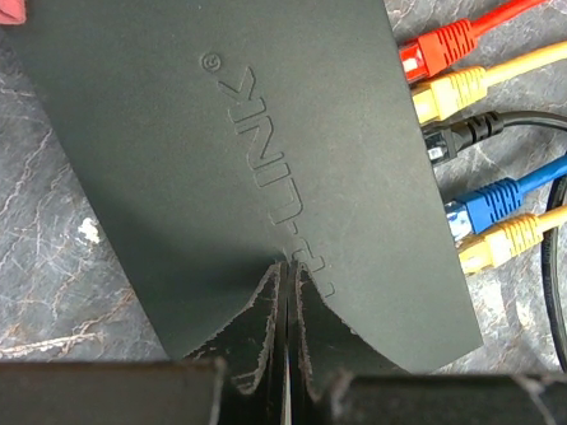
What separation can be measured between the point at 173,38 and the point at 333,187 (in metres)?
0.062

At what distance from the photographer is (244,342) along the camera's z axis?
8.9 centimetres

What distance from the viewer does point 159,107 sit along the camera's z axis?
136 mm

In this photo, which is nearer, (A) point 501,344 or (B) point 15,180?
(B) point 15,180

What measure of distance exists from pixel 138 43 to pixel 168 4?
0.013 meters

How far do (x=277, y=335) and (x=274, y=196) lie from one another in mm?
59

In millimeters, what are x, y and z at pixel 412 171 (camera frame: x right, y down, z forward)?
(41, -13, 157)

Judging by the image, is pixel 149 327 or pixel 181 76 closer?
pixel 181 76

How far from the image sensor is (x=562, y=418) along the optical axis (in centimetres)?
3.1

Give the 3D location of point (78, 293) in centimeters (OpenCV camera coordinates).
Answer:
(-6.7, 2.7, 16.5)

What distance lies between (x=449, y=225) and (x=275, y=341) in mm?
93

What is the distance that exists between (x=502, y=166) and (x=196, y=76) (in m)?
0.125

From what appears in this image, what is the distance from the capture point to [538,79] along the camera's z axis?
190mm

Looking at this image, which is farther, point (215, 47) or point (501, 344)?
point (501, 344)

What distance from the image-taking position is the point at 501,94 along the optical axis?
18.8 cm

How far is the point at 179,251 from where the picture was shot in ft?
0.472

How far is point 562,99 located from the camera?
0.638ft

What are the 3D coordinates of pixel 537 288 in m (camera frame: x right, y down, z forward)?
(0.108, 0.032, 0.209)

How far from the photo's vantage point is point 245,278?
15.0cm

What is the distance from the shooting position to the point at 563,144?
19.8 cm

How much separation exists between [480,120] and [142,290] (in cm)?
12.5

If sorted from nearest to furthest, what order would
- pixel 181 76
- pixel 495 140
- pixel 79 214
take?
pixel 181 76
pixel 79 214
pixel 495 140

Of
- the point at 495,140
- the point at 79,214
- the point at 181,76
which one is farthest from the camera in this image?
the point at 495,140
